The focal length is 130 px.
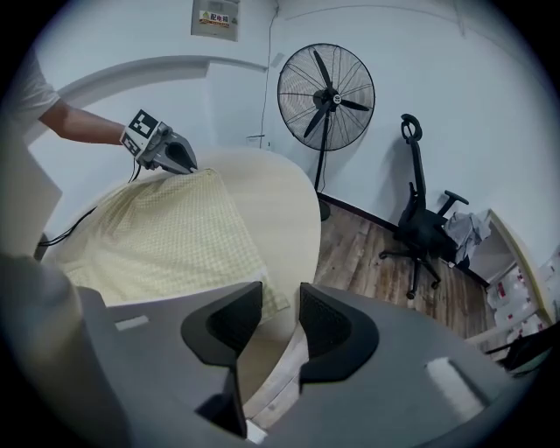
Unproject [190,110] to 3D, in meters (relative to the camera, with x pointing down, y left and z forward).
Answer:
(-0.933, 0.775, 0.801)

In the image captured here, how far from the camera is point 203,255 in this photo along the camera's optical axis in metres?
0.13

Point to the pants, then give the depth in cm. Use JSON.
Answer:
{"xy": [167, 237], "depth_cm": 14.3}

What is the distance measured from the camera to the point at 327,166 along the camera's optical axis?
1.32 meters

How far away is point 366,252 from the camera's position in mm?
1011

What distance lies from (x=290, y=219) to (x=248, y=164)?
0.834ft

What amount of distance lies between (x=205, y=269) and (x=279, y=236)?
0.289 ft

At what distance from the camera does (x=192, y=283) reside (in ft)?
0.34

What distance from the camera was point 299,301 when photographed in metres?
0.11

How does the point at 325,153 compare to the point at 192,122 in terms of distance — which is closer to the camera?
the point at 192,122

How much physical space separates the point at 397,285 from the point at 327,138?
4.226ft

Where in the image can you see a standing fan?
(325, 92)

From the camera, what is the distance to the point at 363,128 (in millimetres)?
840

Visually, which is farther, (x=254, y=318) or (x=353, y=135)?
(x=353, y=135)

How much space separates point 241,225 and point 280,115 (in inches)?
61.01

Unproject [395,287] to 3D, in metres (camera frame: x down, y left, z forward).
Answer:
(0.520, -0.882, 0.761)

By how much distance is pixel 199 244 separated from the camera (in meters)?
0.14

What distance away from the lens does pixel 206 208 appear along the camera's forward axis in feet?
0.63

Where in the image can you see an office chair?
(424, 228)

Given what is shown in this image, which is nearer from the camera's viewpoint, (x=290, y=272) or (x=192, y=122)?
(x=290, y=272)
